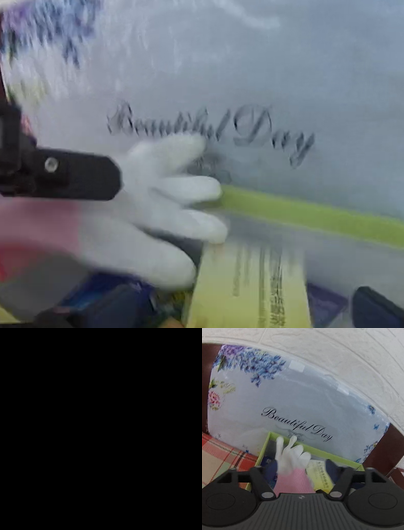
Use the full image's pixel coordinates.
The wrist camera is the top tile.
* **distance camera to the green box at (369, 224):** 8.2 in
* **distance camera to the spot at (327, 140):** 8.7 in
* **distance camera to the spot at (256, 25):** 8.6 in
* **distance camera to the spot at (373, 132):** 8.1 in
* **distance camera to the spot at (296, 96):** 8.8 in
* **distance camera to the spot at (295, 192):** 9.6 in
